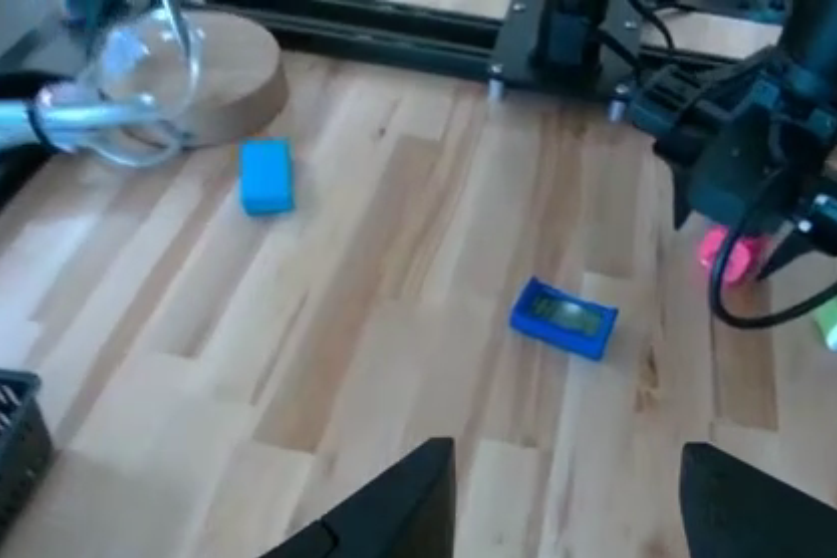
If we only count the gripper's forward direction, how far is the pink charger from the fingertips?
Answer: 13.6 in
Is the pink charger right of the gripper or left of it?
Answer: right
